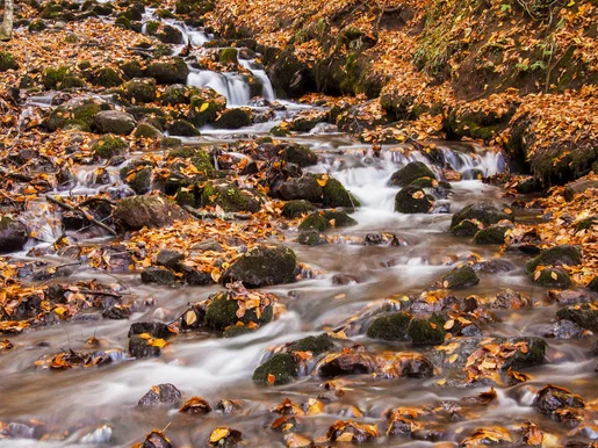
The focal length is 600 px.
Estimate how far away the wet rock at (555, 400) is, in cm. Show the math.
Edge pixels: (532, 405), (581, 397)
Real span ~ 35.8 cm
Span in pixels = sqrt((581 - 532)**2 + (405 - 397)**2) = 50 px
Depth = focal length * real span / span in pixels = 600 * 35.8 / 50 = 429.6 cm
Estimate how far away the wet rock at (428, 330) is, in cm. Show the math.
Edge pixels: (406, 332), (446, 332)
Real span ~ 36.9 cm
Span in pixels = 446 - 406 = 40 px
Depth = focal length * real span / span in pixels = 600 * 36.9 / 40 = 553.5 cm
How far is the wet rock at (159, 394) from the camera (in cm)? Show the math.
Edge pixels: (138, 400), (181, 398)
Real span ~ 37.1 cm
Span in pixels = sqrt((181 - 138)**2 + (400 - 398)**2) = 43 px
Depth = focal length * real span / span in pixels = 600 * 37.1 / 43 = 517.7 cm
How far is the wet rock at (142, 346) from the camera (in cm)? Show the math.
Edge pixels: (128, 349), (161, 349)
Real span ~ 33.6 cm
Span in pixels = 161 - 128 = 33 px
Depth = focal length * real span / span in pixels = 600 * 33.6 / 33 = 610.9 cm
